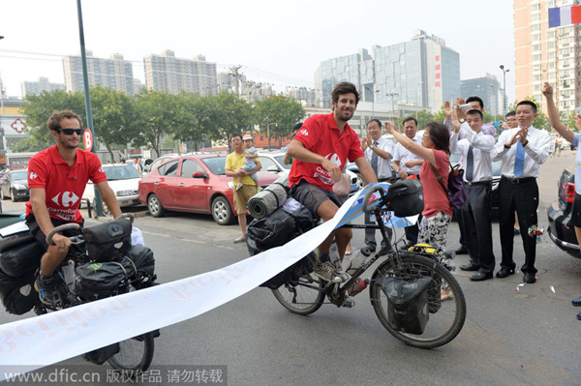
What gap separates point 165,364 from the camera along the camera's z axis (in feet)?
11.0

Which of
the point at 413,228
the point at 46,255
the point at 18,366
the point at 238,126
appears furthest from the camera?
the point at 238,126

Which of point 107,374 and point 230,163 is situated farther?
point 230,163

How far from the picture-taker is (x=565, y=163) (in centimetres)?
2683

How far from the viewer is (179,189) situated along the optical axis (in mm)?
10570

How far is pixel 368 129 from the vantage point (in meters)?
6.87

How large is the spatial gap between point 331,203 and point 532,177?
2573 mm

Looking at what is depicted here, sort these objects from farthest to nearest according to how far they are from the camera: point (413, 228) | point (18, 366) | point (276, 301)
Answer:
point (413, 228), point (276, 301), point (18, 366)

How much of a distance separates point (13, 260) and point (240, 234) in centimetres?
534

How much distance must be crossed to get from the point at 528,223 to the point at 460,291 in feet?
6.91

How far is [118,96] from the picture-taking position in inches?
1433

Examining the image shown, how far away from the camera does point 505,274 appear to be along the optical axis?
201 inches

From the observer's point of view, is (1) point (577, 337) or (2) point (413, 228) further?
(2) point (413, 228)

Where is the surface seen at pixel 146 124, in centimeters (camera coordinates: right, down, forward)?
(-1259, -602, 3781)

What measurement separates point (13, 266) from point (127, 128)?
3588 cm

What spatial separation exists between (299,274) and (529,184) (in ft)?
9.22

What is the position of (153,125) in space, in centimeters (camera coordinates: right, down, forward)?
(-1226, -607, 3866)

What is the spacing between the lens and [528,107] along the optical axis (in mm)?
4613

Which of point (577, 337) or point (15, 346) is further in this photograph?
point (577, 337)

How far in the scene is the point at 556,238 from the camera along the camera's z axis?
5000 millimetres

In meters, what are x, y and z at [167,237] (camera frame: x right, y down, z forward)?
(-2.48, 0.89, 8.67)

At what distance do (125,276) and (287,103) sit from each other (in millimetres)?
53554

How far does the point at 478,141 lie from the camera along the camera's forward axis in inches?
187
